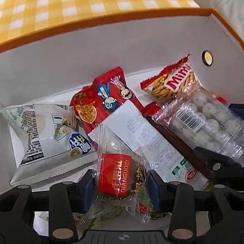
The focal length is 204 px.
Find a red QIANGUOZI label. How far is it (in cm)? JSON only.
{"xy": [119, 178], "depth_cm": 12.2}
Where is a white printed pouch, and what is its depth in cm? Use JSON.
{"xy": [149, 134], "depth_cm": 22.2}
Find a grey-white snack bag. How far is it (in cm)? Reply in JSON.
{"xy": [43, 140], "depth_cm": 18.4}
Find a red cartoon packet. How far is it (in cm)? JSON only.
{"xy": [103, 100], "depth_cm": 23.5}
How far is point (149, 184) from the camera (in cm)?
12.5
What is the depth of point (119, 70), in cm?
25.7
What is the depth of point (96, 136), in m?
0.217
